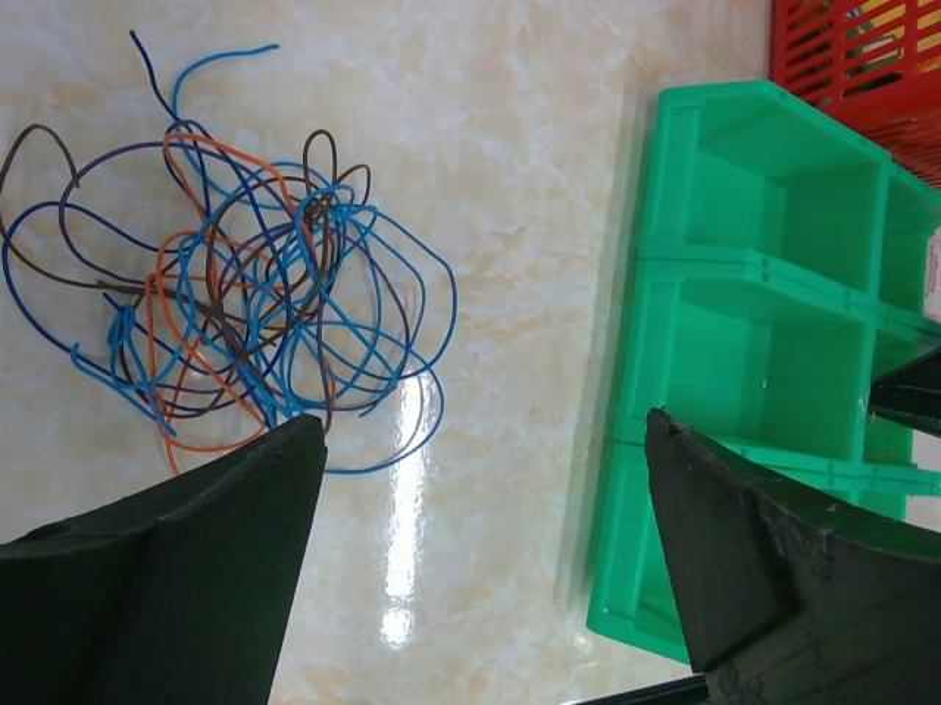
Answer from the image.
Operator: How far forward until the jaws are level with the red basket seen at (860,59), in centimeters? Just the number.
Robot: 35
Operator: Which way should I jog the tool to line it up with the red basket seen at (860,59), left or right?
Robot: right
